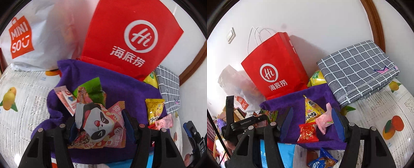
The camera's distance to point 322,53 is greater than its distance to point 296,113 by 88 millimeters.
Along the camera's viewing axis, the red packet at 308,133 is 171 millimeters out.
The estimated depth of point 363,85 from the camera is 210 millimeters.
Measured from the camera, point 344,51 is 308 millimeters away.
